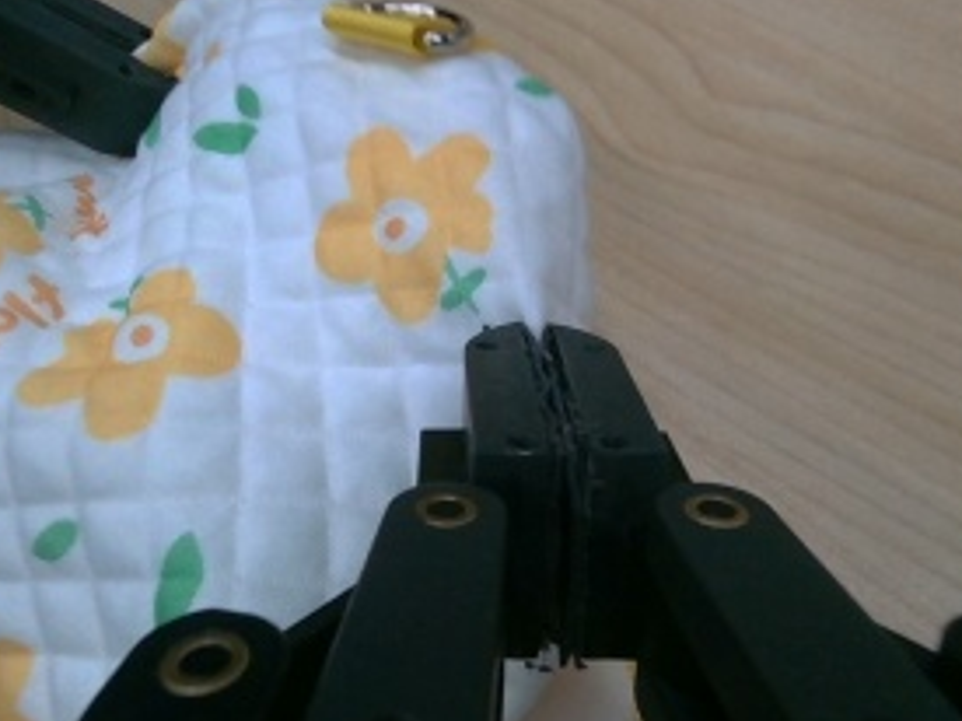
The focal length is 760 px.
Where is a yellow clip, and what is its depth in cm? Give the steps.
Location: (414, 29)
Edge pixels: (323, 15), (469, 36)
Span in pixels = √((469 − 323)² + (36 − 15)²) = 148 px
True span ≈ 2.5 cm
Depth = focal length × true span / span in pixels = 760 × 2.5 / 148 = 12.8 cm
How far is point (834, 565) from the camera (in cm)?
12.6
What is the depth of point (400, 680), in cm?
5.0
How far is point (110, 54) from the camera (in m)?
0.160
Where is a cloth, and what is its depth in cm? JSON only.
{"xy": [166, 327], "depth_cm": 9.8}
